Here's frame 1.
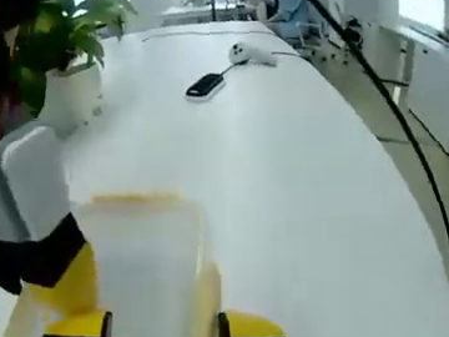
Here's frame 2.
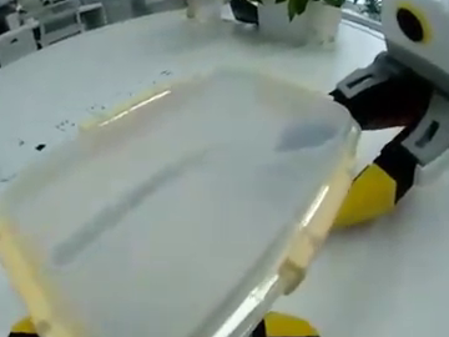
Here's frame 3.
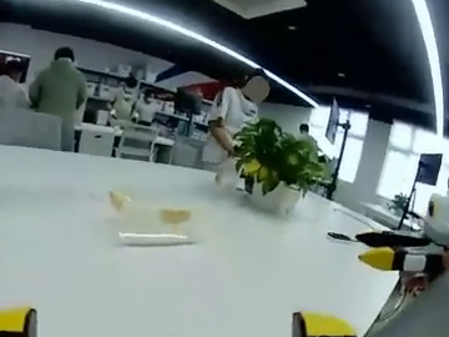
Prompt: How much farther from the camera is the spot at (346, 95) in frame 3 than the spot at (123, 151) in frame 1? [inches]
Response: 195.3 inches.

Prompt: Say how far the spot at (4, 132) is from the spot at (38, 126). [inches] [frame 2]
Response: 2.2 inches.

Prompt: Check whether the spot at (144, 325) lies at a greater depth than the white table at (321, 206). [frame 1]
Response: Nope.

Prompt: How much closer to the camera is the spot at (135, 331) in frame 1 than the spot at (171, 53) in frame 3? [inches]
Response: 233.5 inches.

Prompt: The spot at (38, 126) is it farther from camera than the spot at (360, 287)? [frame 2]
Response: Yep.

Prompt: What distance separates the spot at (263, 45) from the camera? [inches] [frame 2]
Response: 19.9 inches.

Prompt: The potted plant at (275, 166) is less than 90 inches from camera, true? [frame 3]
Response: Yep.

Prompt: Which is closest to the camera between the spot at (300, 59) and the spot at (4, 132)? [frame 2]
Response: The spot at (4, 132).

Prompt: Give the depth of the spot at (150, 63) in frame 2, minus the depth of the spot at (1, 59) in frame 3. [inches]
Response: -64.3 inches.

